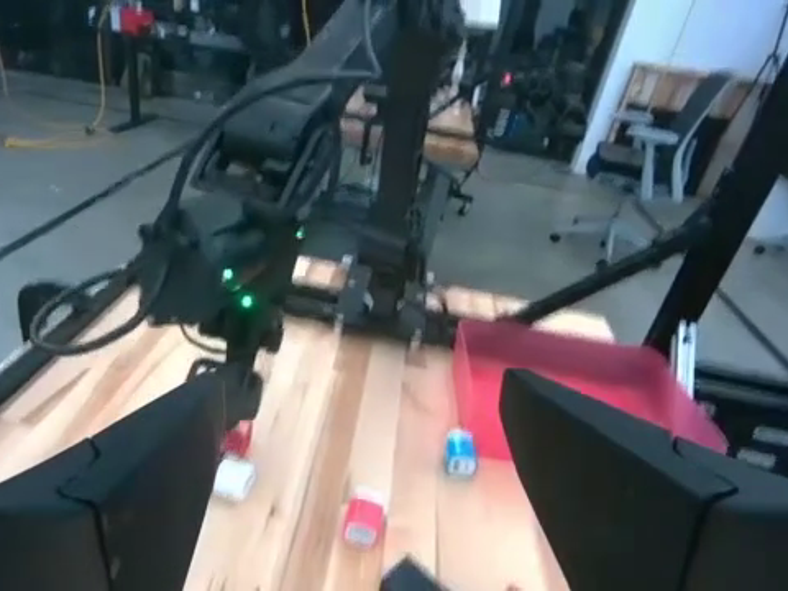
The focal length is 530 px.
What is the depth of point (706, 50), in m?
3.782
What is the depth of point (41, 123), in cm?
460.4
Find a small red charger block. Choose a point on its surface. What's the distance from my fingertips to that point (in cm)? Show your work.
Where the fingertips would meet: at (371, 393), depth ≈ 11.0 cm
Small red charger block: at (363, 517), depth ≈ 45.0 cm
Ahead = object depth − fingertip depth = 45.0 − 11.0 = 34.0 cm
Right of the fingertips ≈ 2.5 cm
Down from the fingertips ≈ 16.5 cm
Distance = √(ahead² + right² + down²) = √(34.0² + 2.5² + 16.5²) = 37.9 cm
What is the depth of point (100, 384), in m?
0.595
